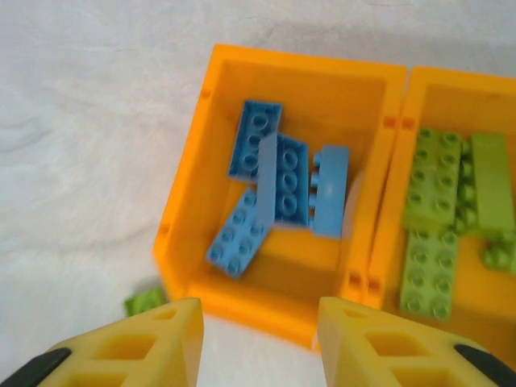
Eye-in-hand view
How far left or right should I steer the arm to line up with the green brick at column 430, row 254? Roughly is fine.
Right 5 inches.

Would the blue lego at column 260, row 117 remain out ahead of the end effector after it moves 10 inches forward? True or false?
False.

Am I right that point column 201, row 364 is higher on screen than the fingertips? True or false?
False.

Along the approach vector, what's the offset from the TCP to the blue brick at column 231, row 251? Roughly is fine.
5 inches.

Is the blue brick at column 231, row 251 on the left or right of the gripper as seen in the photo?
Left.

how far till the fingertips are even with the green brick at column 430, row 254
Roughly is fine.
4 inches.

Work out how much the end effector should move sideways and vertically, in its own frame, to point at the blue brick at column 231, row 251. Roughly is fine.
Left 1 inch; down 3 inches.

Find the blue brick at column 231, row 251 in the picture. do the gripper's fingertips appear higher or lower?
The gripper's fingertips are lower in the picture.

